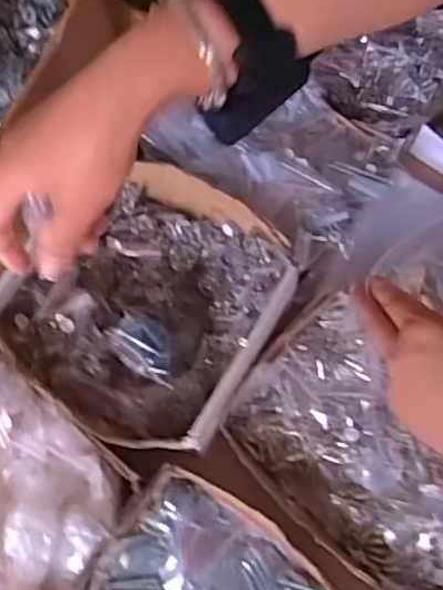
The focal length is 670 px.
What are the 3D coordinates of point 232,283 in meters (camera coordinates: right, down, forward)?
(0.010, -0.012, 0.597)

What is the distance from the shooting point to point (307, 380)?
579 mm

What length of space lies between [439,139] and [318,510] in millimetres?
361

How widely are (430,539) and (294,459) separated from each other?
119mm

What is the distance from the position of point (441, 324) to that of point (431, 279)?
0.193 m

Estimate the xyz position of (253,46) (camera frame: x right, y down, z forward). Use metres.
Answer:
(0.017, -0.134, 0.347)

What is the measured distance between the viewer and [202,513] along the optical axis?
55.7 cm

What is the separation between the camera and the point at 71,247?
1.309 feet

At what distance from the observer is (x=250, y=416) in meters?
0.572

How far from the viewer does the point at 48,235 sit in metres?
0.387

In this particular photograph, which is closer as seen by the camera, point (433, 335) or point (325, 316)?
point (433, 335)

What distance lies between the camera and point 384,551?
0.551 m

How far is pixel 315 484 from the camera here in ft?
1.895

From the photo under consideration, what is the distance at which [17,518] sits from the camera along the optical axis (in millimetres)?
486

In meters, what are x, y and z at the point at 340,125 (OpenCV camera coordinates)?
(0.115, -0.165, 0.632)

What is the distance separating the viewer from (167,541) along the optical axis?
21.38 inches

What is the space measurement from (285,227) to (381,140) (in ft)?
0.428

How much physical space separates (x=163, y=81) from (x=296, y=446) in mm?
349

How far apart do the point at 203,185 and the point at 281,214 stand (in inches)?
2.97
